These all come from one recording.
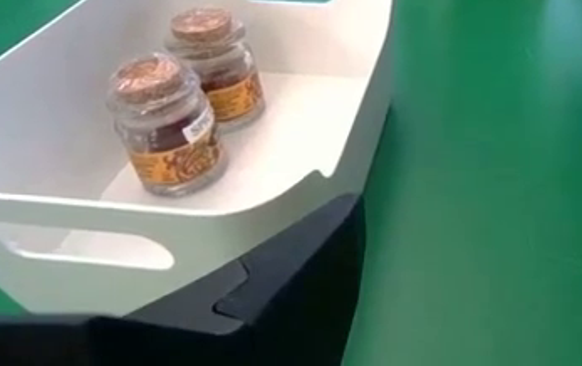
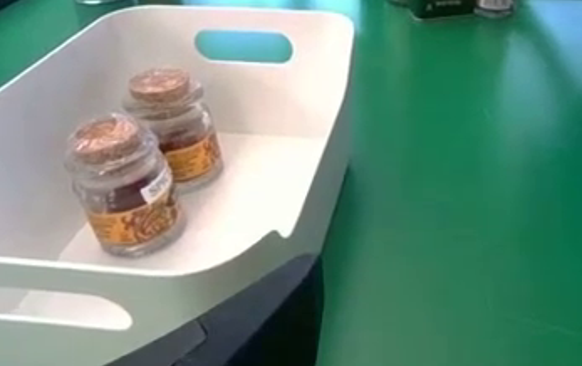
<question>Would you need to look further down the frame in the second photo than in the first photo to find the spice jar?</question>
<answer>Yes.</answer>
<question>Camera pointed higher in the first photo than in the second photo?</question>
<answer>No.</answer>
